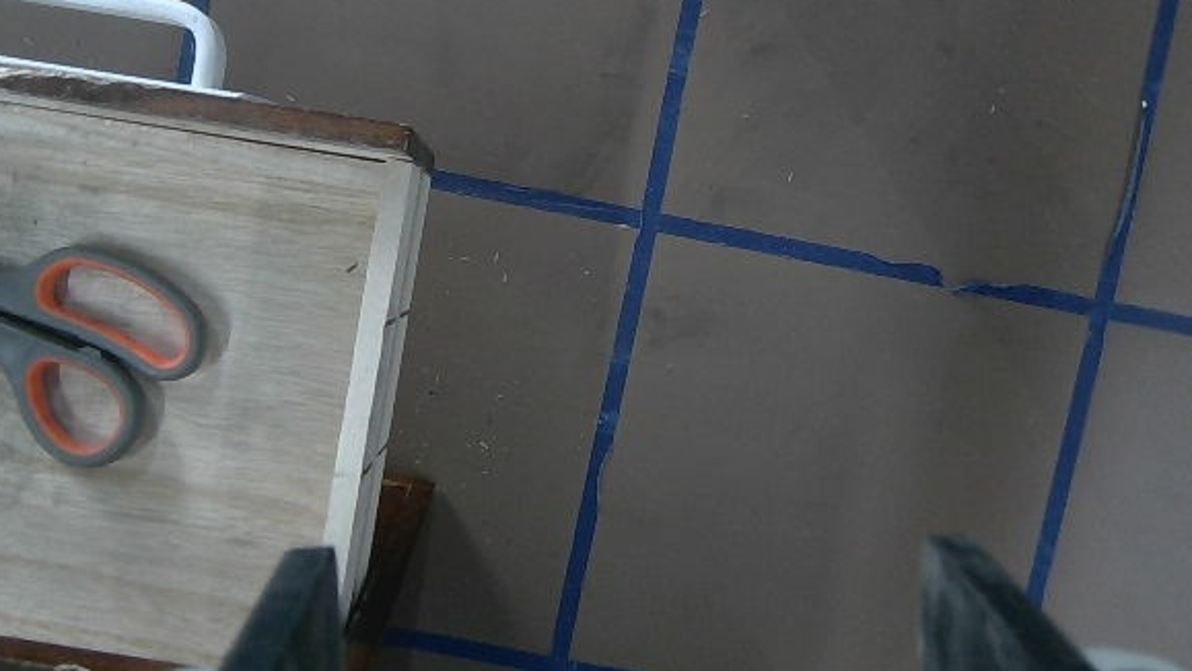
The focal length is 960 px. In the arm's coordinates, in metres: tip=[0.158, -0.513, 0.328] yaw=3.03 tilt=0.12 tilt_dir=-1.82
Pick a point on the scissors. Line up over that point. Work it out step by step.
Scissors: at (15, 313)
Going straight down, the gripper lands at: (572, 339)
Error right in the image ≈ -0.212 m
Error up in the image ≈ 0.031 m
Image right, in the arm's axes = (cos(yaw), sin(yaw)) = (cos(3.03), sin(3.03)) = (-0.994, 0.111)
Image up, in the arm's axes = (-sin(yaw), cos(yaw)) = (-0.111, -0.994)
Move = error right × image right + error up × image up = -0.212 × (-0.994, 0.111) + 0.031 × (-0.111, -0.994) = (0.207, -0.054) m
Goal = tip + move = (0.158, -0.513) + (0.207, -0.054) = (0.365, -0.567) m
Distance to move = √(0.207² + (-0.054)²) = 0.214 m
Lined up before moving (within 0.02 m)? 0.214 ≥ 0.02, so no
